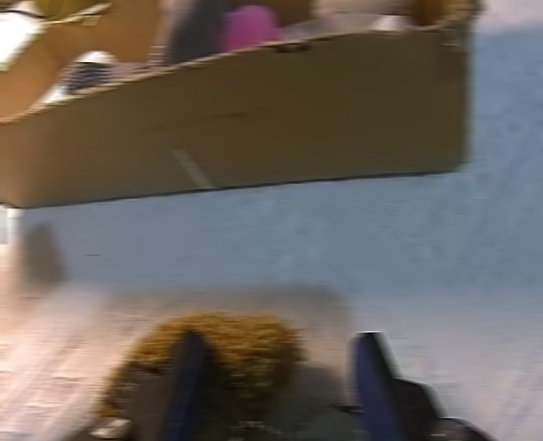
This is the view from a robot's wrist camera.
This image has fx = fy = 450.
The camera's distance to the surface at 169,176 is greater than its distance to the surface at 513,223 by 5.4 centimeters.
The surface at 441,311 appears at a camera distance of 13.1 centimeters.
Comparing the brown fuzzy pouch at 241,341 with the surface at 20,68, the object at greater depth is the surface at 20,68.
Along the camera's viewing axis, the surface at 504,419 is 10.3 centimeters out.
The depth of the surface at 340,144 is 16.1 centimeters.
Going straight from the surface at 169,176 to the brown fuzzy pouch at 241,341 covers 9.8 centimeters.
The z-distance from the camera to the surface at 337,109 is 14.6 centimeters.
